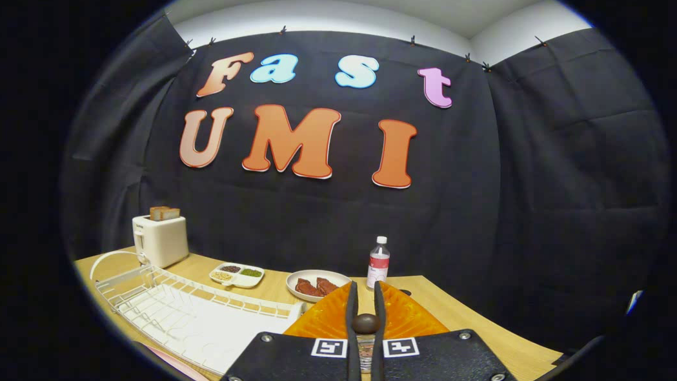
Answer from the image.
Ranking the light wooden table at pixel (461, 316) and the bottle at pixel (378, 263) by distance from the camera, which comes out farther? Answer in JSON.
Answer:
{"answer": "bottle"}
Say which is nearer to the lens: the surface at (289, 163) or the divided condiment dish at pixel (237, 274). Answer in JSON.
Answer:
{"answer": "divided condiment dish at pixel (237, 274)"}
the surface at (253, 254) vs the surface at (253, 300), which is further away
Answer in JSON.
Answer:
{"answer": "surface at (253, 254)"}
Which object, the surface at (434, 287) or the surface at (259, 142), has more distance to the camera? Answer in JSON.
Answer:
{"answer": "surface at (259, 142)"}
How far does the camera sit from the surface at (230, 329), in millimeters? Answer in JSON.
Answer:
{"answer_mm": 257}
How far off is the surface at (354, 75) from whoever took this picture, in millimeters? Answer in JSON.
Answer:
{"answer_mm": 832}
